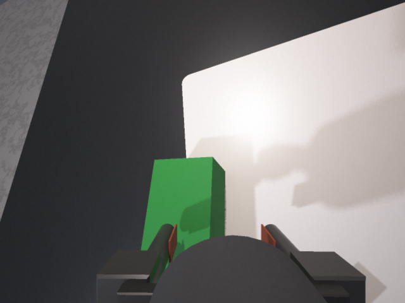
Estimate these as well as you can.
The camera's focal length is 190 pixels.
> What's the camera depth reading for pixel (354,186) (millimetres)? Just the number.
162
> Depth reading at the block @ (186,201) (millimetres)? Just the number.
153
> How do pixel (217,97) and pixel (203,227) compare, which is closer to the camera?
pixel (203,227)
> How far into the scene is pixel (379,234), counting from the camera (millimetres)? Just the number.
146
> Is pixel (144,87) or is pixel (101,264) the farther one from the camera?
pixel (144,87)
